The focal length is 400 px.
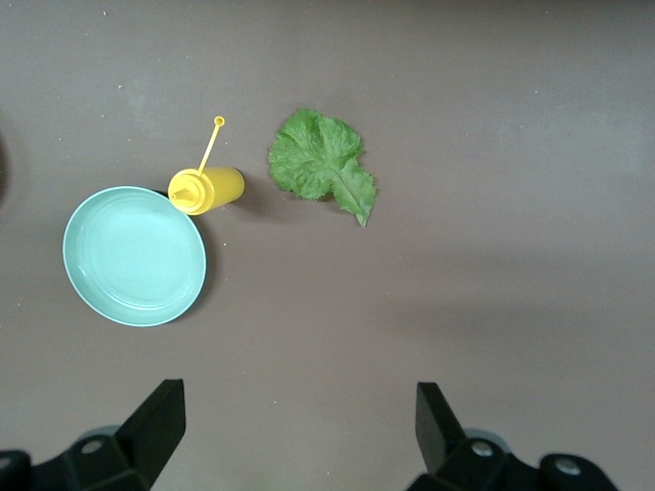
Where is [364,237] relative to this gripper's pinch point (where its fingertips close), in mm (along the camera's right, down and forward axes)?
(59, -73, 390)

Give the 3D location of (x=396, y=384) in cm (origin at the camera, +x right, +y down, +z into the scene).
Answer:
(10.1, 20.7, 59.8)

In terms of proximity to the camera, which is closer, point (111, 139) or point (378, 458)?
point (111, 139)

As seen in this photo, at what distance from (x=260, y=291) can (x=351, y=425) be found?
0.840ft

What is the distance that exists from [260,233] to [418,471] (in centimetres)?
45.2

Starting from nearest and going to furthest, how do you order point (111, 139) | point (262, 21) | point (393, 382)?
point (262, 21), point (111, 139), point (393, 382)

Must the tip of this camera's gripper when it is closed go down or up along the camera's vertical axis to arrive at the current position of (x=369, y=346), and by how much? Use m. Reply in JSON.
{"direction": "down", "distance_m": 0.087}

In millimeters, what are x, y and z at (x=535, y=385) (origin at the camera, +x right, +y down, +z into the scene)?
(310, 208, 593)

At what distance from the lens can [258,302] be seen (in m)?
0.577

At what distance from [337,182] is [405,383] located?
318mm

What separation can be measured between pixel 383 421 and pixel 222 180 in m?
0.434

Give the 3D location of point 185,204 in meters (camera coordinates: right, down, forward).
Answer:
(-0.145, -0.043, 0.397)

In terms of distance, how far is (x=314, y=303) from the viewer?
22.65 inches

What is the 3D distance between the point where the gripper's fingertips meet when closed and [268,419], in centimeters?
50.7

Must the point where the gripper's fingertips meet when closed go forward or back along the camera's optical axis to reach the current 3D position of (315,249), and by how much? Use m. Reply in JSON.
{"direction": "forward", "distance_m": 0.395}

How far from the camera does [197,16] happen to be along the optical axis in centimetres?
49.9

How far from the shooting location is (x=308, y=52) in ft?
1.659

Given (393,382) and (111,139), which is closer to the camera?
(111,139)

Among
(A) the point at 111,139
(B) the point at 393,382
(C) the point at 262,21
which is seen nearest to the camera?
(C) the point at 262,21

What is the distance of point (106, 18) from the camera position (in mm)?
502

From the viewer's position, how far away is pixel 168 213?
53.9 centimetres

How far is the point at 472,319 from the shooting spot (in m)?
0.574

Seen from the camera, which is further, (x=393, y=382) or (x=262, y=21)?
(x=393, y=382)

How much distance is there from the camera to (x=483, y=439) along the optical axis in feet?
0.358

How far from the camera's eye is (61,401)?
0.620m

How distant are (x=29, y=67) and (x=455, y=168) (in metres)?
0.580

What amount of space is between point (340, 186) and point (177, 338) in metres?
0.332
